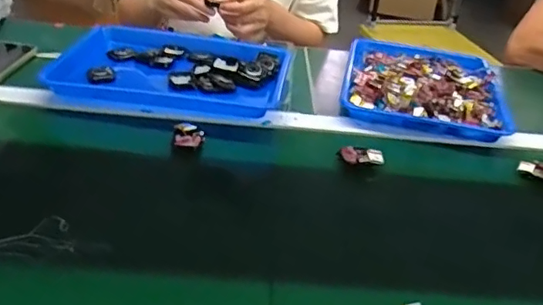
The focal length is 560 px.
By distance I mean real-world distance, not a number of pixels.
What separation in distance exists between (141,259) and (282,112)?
0.273 meters

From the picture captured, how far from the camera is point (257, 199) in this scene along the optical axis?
0.701 metres

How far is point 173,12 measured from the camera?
0.961 m

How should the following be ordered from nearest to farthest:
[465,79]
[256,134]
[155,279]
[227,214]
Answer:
1. [155,279]
2. [227,214]
3. [256,134]
4. [465,79]

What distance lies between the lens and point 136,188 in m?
0.714

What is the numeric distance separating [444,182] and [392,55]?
1.175 feet

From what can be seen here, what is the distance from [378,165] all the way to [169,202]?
26.6cm

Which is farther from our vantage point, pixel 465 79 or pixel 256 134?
pixel 465 79

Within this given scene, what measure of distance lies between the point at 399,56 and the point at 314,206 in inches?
16.27

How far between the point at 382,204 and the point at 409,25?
1.989 m

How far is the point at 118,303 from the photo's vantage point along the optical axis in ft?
1.986

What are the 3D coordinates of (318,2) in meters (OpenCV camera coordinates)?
(0.095, -0.301, 1.122)

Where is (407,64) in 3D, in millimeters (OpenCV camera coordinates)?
(230, -149, 943)

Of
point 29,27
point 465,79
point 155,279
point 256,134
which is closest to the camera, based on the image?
point 155,279

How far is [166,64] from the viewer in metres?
0.851

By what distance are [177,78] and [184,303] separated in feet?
1.076

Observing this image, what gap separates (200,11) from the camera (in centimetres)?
96.8

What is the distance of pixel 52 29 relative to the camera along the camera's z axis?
3.469 ft

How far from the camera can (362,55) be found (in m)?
0.991

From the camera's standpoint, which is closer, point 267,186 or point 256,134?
point 267,186

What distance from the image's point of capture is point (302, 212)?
0.699m

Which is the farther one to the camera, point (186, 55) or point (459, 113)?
point (186, 55)

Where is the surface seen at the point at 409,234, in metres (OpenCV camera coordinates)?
(0.181, 0.108, 0.732)
